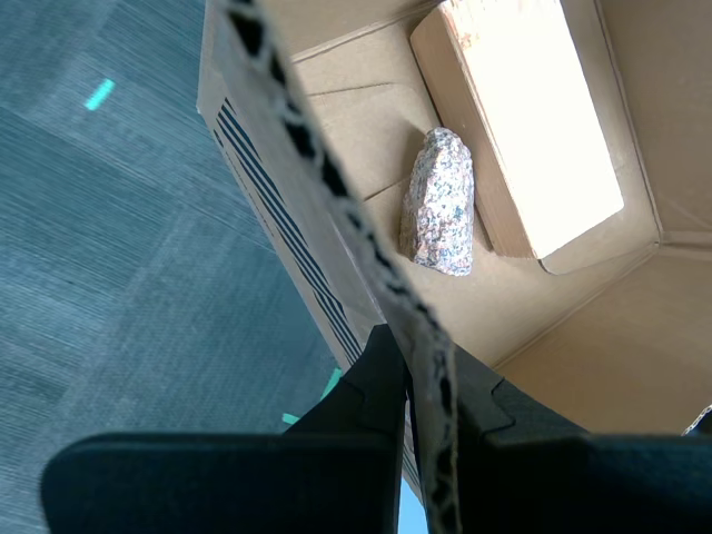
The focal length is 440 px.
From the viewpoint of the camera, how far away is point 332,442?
34 mm

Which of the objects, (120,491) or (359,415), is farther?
(359,415)

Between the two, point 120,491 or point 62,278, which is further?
point 62,278

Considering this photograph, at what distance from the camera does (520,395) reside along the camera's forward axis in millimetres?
67

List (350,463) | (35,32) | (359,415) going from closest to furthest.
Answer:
(350,463) → (359,415) → (35,32)

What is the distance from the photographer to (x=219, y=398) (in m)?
0.299

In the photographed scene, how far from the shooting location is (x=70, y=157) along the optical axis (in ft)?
0.819

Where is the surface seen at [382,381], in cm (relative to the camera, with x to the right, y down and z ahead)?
(0.3, 1.8, 7.2)

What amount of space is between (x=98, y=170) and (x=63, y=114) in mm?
35

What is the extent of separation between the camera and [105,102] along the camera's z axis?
253mm

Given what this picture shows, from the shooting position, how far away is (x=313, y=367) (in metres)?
0.326

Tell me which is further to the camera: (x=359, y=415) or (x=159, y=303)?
(x=159, y=303)

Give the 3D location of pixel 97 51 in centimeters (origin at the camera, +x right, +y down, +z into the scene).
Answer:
(-15.3, -12.7, 24.8)

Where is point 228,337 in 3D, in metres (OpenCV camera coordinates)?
(-0.092, 0.044, 0.297)

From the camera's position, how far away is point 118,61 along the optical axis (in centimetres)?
25.3

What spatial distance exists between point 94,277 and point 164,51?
143 mm

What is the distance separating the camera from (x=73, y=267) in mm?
256

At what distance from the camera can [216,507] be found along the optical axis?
0.116 ft

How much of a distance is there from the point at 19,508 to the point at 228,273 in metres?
0.186

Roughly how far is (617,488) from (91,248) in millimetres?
291

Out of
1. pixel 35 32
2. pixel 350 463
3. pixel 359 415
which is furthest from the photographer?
pixel 35 32

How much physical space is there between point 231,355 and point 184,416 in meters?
0.050
